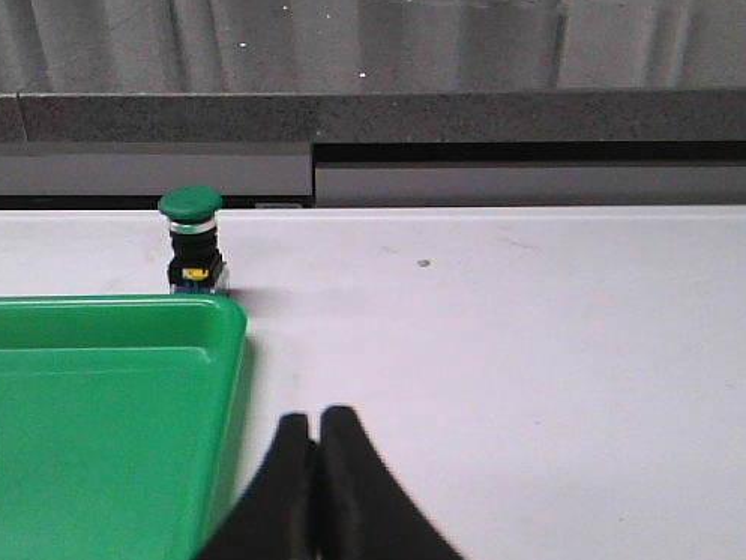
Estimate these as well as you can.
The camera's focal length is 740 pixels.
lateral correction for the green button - left 7.8 centimeters
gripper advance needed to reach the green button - 32.3 centimeters
